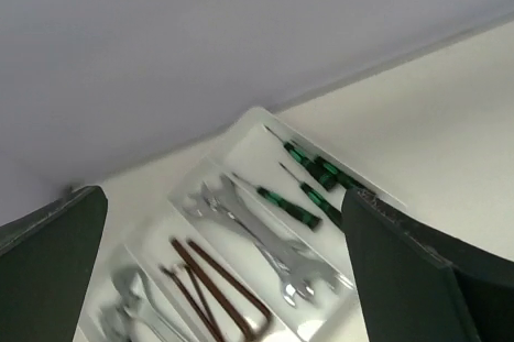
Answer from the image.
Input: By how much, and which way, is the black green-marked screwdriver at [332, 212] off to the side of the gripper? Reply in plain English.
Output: Should be 11.8 centimetres right.
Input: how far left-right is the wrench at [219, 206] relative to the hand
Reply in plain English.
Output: It's 2.2 centimetres left.
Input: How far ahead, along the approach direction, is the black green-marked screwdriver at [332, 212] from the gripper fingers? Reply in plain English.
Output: Approx. 18.7 centimetres.
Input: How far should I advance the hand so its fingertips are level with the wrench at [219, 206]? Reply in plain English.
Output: Still 22.5 centimetres.
